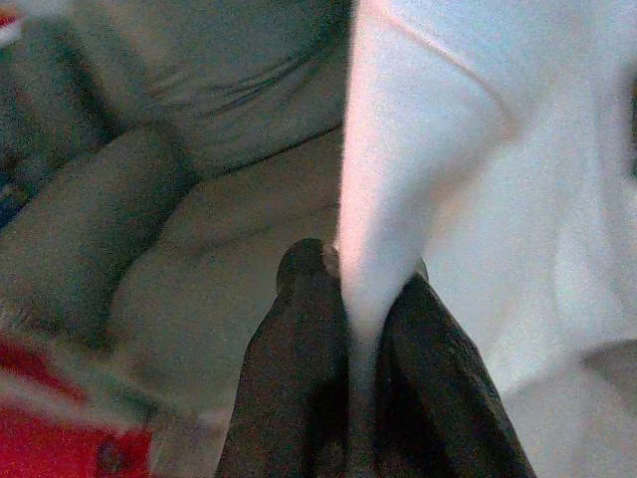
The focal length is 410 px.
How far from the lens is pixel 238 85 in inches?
32.93

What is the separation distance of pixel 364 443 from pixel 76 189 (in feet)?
2.892

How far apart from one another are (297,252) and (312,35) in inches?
33.60

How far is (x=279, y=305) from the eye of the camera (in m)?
0.066

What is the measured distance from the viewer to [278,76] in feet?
2.727

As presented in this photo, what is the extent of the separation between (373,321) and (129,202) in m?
0.834

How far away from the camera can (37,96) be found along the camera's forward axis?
101.5 centimetres

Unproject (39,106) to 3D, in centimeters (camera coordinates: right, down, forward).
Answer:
(-72.1, -33.7, 102.6)

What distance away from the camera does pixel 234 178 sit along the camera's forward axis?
84.4 centimetres

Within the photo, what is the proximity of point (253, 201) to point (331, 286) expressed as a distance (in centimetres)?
70.8

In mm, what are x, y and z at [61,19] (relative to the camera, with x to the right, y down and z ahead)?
(-622, -524, 960)

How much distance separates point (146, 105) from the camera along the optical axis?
0.934 metres

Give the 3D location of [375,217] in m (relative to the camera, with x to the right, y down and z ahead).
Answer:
(0.009, -0.003, 0.066)

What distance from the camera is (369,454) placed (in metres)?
0.067

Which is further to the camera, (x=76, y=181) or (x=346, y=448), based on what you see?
(x=76, y=181)

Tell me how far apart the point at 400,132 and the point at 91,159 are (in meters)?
0.928

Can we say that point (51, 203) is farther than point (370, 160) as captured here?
Yes

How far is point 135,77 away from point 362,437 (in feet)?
3.332

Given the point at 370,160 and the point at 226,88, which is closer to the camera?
the point at 370,160

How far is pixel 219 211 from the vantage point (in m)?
0.778

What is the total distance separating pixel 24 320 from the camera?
0.614 metres
